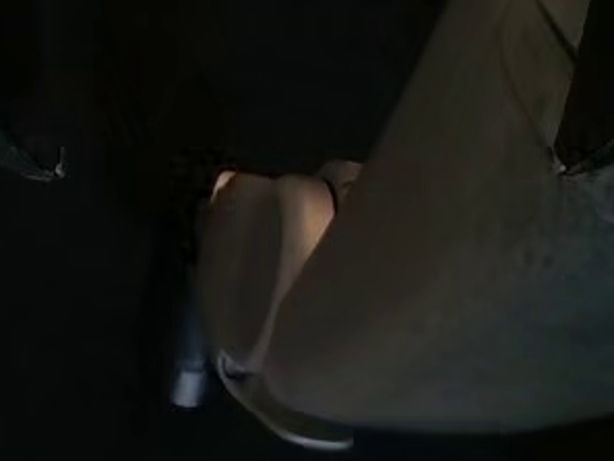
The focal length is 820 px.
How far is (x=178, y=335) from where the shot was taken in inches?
24.30

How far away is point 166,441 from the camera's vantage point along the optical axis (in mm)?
618

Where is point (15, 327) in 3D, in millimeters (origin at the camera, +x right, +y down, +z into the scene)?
(-219, 73, 601)

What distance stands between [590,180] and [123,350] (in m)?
0.538

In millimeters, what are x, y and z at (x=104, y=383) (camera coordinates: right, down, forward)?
(-153, 116, 611)

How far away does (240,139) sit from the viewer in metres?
0.672

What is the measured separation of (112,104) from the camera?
0.650 meters

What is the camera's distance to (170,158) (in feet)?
2.144

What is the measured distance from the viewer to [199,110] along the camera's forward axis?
0.669 metres

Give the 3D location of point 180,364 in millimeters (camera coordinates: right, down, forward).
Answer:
(-95, 102, 614)

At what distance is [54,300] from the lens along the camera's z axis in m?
0.611

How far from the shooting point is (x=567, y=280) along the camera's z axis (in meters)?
0.137

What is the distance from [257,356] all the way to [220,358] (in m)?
0.049

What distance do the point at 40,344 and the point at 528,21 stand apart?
0.547m

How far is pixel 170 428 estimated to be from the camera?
62.0 centimetres
